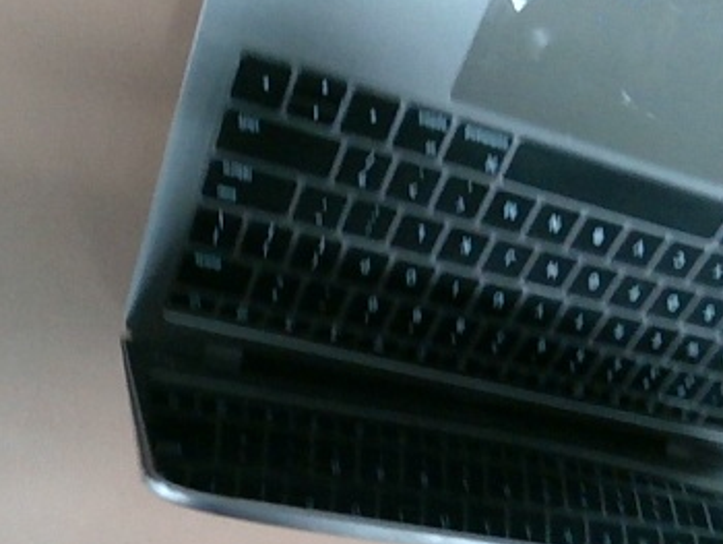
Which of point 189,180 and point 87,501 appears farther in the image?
point 87,501

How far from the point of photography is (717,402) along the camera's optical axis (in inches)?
14.71

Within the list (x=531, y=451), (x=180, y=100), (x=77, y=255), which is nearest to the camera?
(x=180, y=100)

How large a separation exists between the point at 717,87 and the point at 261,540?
0.901 feet

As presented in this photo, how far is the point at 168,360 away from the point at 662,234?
197mm

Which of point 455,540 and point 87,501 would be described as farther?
point 87,501

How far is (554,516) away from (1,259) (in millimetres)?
226

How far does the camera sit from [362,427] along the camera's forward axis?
12.22 inches

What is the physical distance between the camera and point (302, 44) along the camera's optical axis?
0.258 meters

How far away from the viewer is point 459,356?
1.099 ft

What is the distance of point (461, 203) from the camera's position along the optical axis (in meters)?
0.296

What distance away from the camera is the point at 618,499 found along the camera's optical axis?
328mm

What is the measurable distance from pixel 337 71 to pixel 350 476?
0.137m

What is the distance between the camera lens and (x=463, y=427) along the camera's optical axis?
34.0 cm

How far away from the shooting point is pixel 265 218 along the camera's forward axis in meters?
0.288

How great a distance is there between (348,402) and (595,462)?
0.113 m

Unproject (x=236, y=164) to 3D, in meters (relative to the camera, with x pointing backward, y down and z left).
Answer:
(-0.275, -0.037, 0.043)

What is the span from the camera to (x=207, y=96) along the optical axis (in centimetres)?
26.2

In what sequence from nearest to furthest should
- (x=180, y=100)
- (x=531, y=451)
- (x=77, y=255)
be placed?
(x=180, y=100), (x=77, y=255), (x=531, y=451)

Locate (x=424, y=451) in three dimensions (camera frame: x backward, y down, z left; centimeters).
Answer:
(-30.9, 6.9, -2.4)

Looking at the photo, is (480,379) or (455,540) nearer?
(455,540)

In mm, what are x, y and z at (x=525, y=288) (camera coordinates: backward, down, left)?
(-323, 7, -64)

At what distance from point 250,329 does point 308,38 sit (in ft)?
0.374
